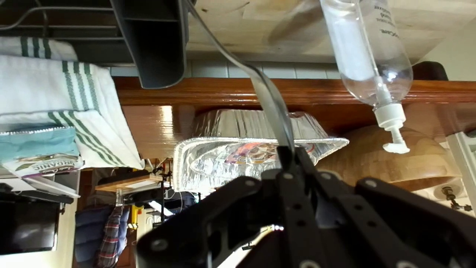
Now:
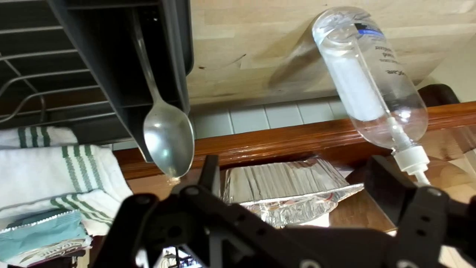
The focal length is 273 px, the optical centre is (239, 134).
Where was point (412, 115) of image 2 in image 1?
[397, 77]
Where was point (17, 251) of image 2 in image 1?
[14, 154]
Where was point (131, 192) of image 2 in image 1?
[124, 118]
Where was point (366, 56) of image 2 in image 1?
[365, 16]
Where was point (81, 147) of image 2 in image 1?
[81, 64]
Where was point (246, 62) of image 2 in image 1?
[249, 11]
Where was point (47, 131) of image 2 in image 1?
[49, 44]
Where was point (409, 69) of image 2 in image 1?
[407, 45]
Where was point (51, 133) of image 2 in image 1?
[52, 47]
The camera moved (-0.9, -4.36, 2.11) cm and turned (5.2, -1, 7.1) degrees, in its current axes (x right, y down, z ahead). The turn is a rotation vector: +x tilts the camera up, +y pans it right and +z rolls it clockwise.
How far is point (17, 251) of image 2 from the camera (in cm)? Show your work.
Match in image 1: (14, 154)
Lens distortion: small
Without the rotation = (14, 154) rotated by (-5.2, 1, -7.1) degrees = (24, 206)
Disparity in y = 206 - 251 = -45 px
Pixels from centre = 206 - 134 = 72 px
Depth = (focal length × move down - pixels from centre × move ahead) / disparity = (273 × (-4.36) - 72 × 2.11) / (-45) = (-1190.28 - 151.92) / (-45) = -1342.2 / (-45) = 29.8 cm
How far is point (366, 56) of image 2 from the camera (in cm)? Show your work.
Match in image 1: (365, 16)
Lens distortion: small
Without the rotation = (365, 16) rotated by (-5.2, 1, -7.1) degrees = (352, 29)
Disparity in y = 29 - 56 = -27 px
Pixels from centre = 29 - 134 = -105 px
Depth = (focal length × move down - pixels from centre × move ahead) / disparity = (273 × (-4.36) - (-105) × 2.11) / (-27) = (-1190.28 - (-221.55)) / (-27) = -968.73 / (-27) = 35.9 cm
